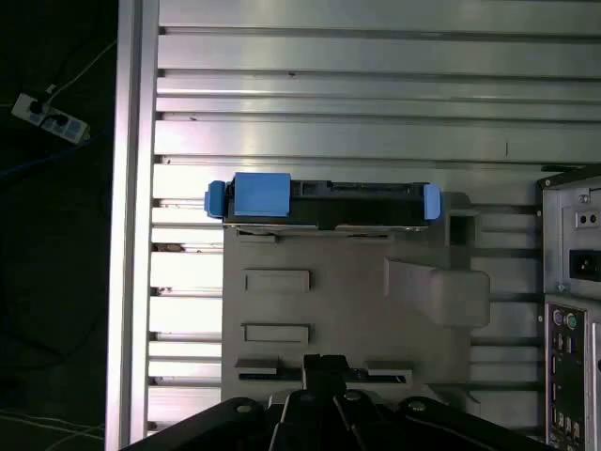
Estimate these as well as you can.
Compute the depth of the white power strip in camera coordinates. 1.122 m
